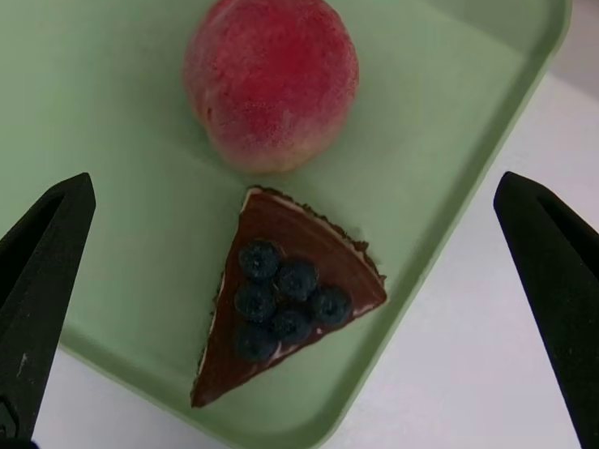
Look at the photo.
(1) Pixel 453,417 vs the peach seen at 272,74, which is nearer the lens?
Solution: The peach seen at 272,74
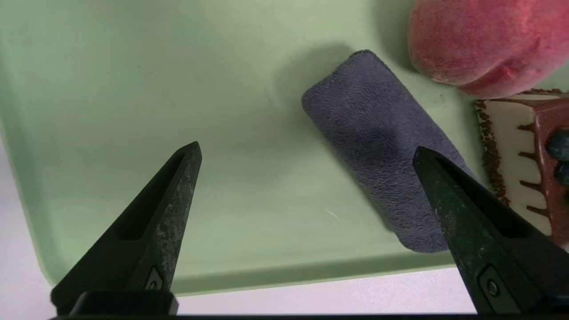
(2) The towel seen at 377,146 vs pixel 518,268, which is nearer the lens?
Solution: Pixel 518,268
